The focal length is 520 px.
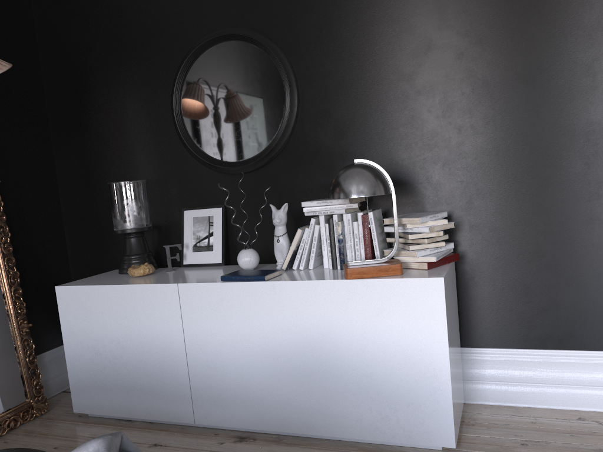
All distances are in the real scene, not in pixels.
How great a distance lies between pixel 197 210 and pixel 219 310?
950 mm

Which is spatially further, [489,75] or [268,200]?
[268,200]

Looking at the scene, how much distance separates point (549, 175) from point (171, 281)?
219cm

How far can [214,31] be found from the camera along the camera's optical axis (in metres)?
3.40

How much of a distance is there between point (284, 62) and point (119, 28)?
131 cm

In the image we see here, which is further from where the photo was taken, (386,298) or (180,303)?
(180,303)

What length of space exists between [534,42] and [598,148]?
65cm

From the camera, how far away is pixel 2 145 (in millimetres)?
3611

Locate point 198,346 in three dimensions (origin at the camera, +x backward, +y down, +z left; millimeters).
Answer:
(-2971, 626, 585)

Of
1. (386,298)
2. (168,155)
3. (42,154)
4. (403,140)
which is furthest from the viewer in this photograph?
(42,154)

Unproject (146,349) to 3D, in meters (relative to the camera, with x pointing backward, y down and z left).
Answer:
(-3.11, 0.68, 0.92)

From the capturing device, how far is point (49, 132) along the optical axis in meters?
3.99

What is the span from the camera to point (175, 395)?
308cm

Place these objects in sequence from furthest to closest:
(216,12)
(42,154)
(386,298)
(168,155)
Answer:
1. (42,154)
2. (168,155)
3. (216,12)
4. (386,298)

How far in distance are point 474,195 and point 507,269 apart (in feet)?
1.50

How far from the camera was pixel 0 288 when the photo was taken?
339 centimetres

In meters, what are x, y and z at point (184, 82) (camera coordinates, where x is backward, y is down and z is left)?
(-3.49, -1.03, 0.79)

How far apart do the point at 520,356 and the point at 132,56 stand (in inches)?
125

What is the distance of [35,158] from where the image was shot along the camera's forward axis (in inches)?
152

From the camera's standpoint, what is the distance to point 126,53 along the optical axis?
12.0 feet

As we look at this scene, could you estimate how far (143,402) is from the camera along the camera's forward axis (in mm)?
3173

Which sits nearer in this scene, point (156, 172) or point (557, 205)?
point (557, 205)

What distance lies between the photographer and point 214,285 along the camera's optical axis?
2880mm
